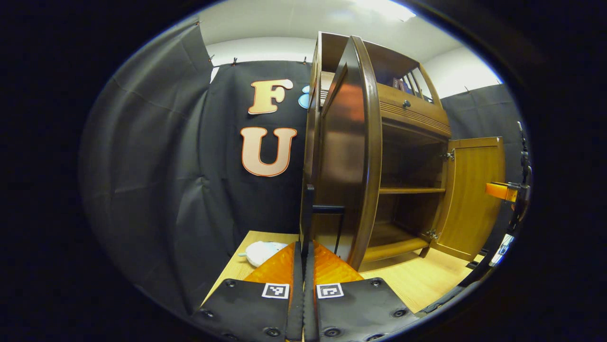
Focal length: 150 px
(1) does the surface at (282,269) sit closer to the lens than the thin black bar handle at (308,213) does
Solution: yes
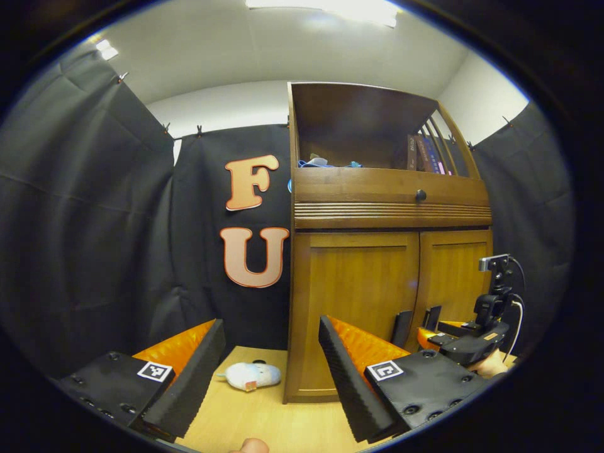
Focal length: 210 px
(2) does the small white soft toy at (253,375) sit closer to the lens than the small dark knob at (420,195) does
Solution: no
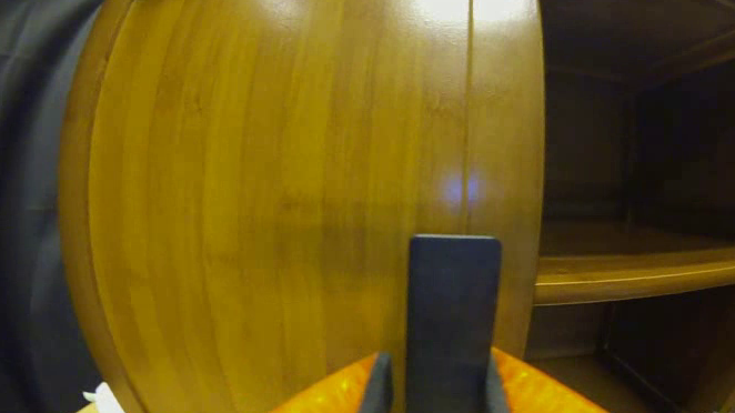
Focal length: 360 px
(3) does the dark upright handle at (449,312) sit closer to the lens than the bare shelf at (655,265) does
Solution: yes
